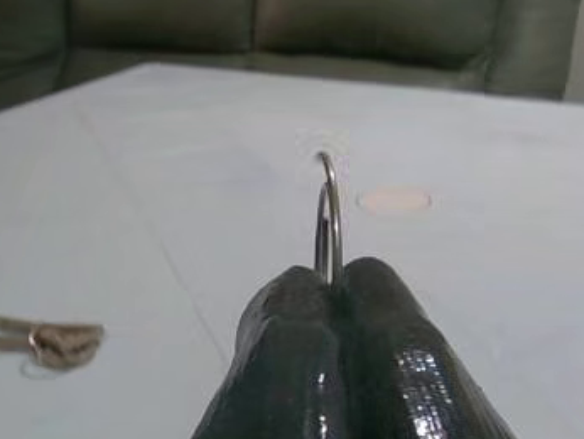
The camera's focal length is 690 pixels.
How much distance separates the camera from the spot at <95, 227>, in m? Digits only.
0.39
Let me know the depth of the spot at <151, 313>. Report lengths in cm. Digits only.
30
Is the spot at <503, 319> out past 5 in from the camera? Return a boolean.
True
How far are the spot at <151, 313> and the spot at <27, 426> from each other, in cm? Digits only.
8
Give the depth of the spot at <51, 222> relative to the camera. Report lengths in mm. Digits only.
397
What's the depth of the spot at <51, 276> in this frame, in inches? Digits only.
13
